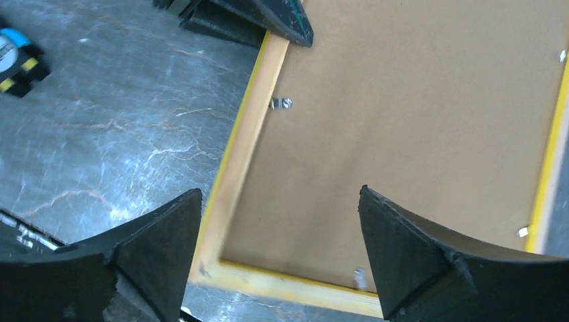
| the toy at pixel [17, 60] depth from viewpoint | 9.4in |
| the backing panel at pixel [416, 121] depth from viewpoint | 10.8in |
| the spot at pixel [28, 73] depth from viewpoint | 9.5in |
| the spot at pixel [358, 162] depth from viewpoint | 10.5in |
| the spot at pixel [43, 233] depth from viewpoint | 9.8in |
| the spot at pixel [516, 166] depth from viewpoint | 11.7in |
